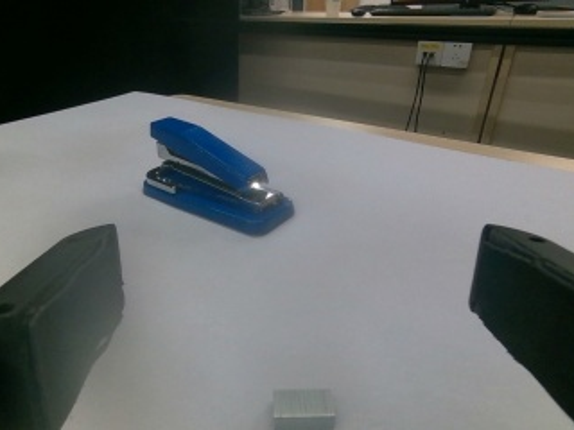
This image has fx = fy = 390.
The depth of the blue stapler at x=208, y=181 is 12.0 inches.
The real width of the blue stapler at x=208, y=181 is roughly 2.2 inches.
